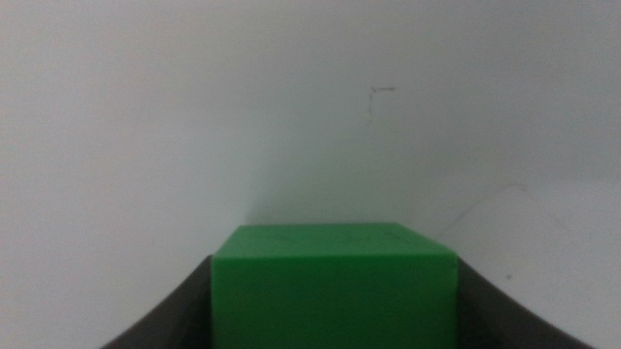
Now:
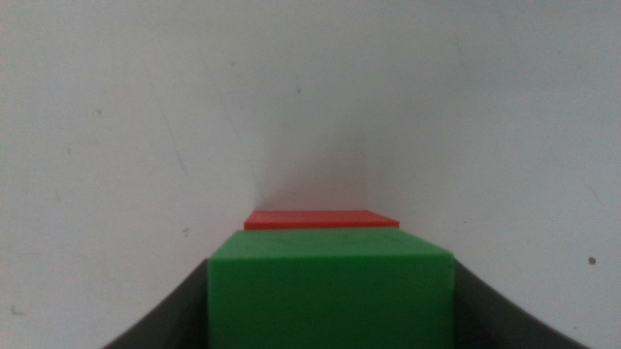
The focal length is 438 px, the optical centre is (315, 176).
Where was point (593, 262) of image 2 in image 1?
out of view
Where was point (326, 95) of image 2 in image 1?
out of view
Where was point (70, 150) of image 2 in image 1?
out of view
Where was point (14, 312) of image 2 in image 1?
out of view
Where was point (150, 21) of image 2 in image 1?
out of view
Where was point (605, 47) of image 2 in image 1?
out of view
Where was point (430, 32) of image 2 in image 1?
out of view
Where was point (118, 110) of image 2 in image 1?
out of view
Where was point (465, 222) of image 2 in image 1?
out of view
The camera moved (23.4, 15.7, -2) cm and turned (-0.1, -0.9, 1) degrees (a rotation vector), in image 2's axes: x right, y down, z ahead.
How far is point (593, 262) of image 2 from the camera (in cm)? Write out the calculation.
Match in image 1: out of view, so can't triangulate
Depth ≈ 19.0 cm
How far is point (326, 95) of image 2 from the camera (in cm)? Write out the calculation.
Match in image 1: out of view, so can't triangulate
Depth ≈ 18.3 cm
